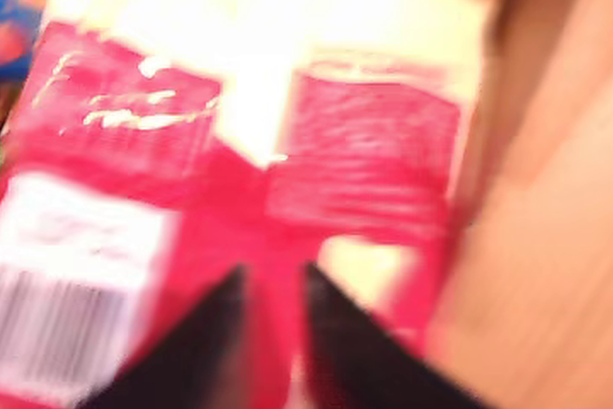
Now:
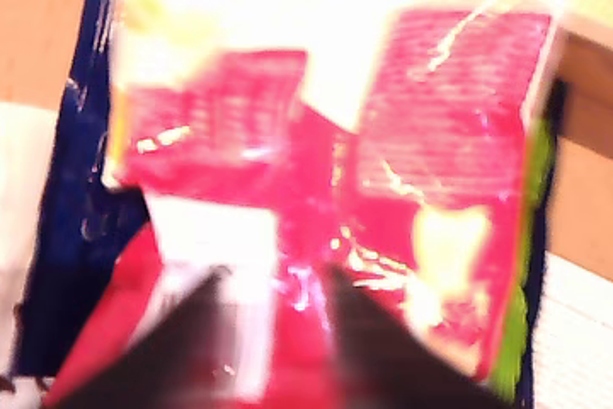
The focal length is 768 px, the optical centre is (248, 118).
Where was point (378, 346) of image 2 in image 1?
on the gripper
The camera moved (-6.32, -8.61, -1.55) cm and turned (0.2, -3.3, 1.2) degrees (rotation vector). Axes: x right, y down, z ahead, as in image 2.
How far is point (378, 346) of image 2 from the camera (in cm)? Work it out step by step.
Match in image 1: it moves with the camera, so can't triangulate
Estimated depth: about 9.9 cm
